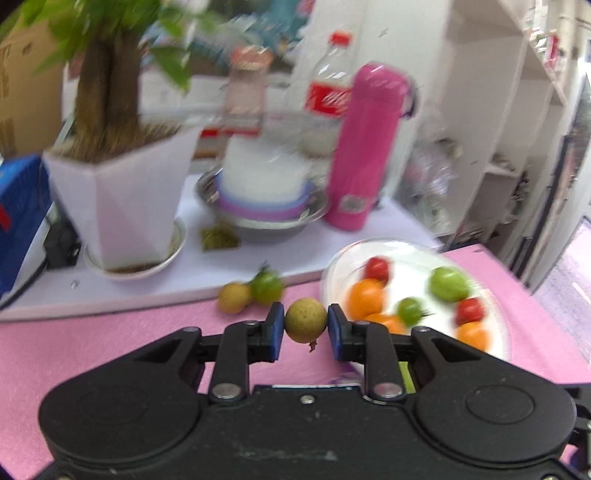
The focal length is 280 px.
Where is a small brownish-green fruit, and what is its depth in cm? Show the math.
Location: (306, 314)
Edges: (294, 341), (316, 300)
Size in the image = √((316 − 294)² + (341 − 300)²) = 47 px
Real size ≈ 2.3 cm
Depth = focal length × real size ÷ size in the image = 280 × 2.3 ÷ 47 = 13.7 cm
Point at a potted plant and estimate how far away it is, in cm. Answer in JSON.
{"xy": [118, 179], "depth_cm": 13.5}
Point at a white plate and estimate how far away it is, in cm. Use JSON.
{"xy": [415, 262], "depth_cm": 31.6}
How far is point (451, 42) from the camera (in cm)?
52.0
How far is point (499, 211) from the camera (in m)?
0.835
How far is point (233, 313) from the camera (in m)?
0.220
